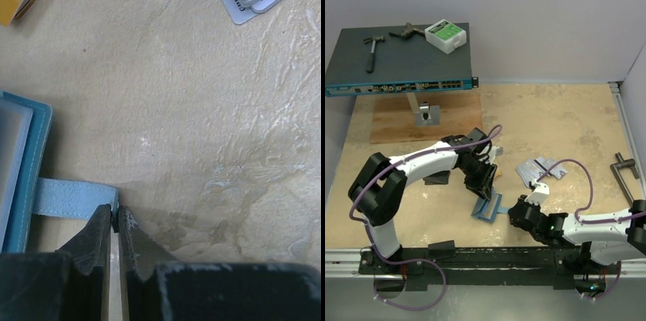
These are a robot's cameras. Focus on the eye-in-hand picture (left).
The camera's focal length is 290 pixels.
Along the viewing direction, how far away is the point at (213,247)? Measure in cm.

13.8 cm

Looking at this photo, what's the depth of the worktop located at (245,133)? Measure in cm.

13.4 cm

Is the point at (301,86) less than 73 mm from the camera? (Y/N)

N

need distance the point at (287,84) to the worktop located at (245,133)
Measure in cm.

2.6 cm

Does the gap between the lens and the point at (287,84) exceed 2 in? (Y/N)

Y

